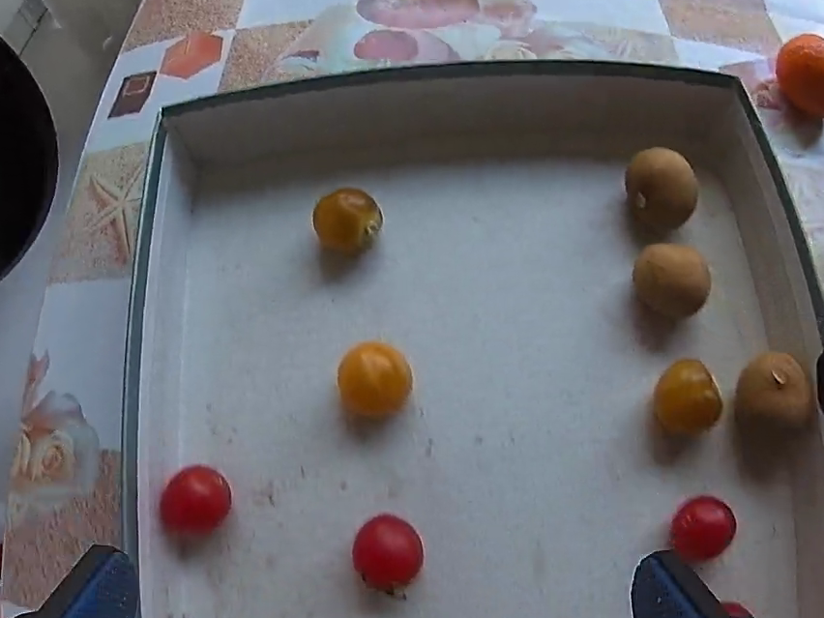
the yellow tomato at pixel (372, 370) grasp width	2.2 centimetres
